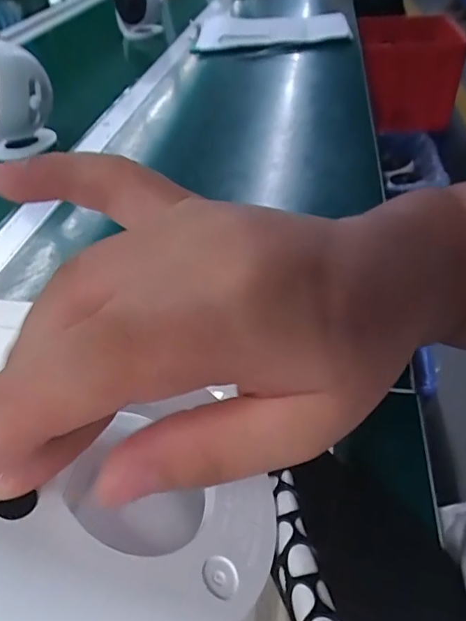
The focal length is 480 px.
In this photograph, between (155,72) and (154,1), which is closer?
(154,1)

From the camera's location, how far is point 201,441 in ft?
0.37

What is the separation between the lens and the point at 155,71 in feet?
3.71

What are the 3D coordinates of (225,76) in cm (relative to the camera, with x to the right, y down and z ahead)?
(-1.2, -38.9, 78.1)

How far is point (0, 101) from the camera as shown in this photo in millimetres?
552

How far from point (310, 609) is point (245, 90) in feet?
2.46

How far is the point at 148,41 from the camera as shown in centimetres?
104.9

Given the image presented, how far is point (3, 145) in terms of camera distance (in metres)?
0.63

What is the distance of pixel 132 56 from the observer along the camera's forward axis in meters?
1.05

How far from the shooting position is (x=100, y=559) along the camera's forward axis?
118 millimetres

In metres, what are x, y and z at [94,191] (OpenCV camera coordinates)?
(-0.038, -0.033, 0.130)

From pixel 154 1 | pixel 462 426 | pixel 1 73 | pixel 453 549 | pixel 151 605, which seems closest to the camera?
pixel 151 605

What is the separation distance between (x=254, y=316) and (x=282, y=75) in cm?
76.6

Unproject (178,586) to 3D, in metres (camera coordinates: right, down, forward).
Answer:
(-0.014, 0.069, 0.121)

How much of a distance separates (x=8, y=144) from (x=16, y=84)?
3.89 inches

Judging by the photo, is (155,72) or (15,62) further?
(155,72)

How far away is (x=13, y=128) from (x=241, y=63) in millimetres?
435

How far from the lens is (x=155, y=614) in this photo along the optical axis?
0.12 metres

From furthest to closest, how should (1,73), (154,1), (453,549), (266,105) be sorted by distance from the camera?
(154,1)
(266,105)
(1,73)
(453,549)

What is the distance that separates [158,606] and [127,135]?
0.63 meters

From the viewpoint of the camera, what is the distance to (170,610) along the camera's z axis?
11.7 centimetres

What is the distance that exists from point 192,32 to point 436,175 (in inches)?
32.99

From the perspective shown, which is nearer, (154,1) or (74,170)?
(74,170)
